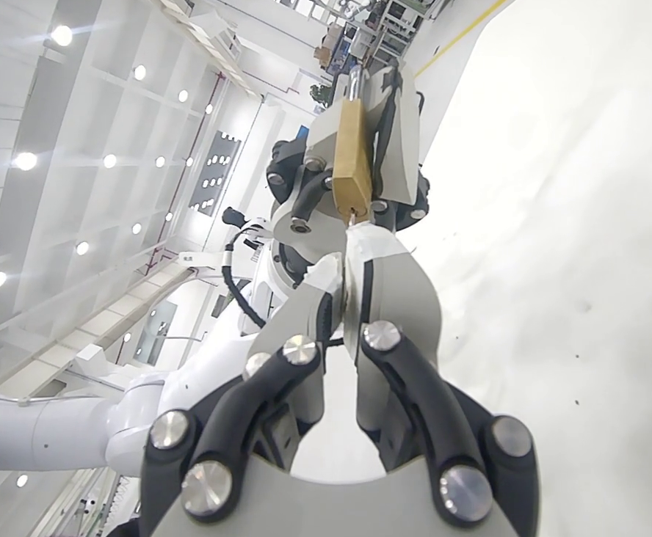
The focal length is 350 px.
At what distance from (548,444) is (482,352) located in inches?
3.59

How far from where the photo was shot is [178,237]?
272.23 inches

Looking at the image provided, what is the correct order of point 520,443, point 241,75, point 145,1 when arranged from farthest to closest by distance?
1. point 241,75
2. point 145,1
3. point 520,443

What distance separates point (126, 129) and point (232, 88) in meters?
2.338

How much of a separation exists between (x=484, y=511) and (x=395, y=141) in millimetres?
156

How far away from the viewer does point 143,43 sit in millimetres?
4652

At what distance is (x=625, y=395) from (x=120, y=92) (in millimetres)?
5846

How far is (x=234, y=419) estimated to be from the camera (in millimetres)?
84

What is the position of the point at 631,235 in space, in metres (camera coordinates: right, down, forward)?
(0.180, -0.019, 0.202)

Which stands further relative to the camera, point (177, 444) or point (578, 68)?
point (578, 68)

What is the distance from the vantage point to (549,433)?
0.204 m

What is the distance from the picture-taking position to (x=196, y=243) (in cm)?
690.8

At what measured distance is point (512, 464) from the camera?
0.260 ft

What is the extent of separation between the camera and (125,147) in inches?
196.84

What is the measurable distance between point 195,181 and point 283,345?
7174mm

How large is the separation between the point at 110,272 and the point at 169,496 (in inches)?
268.59

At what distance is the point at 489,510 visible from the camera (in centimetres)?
6.8

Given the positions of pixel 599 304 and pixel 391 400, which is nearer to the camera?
pixel 391 400

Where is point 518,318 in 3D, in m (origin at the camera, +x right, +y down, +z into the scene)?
(0.143, 0.036, 0.264)

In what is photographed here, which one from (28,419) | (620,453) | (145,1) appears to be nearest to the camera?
(620,453)

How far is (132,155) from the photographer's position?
17.212 ft

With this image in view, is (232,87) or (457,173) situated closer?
(457,173)

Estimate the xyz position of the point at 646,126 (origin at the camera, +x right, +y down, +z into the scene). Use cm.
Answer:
(20.7, -9.1, 21.3)
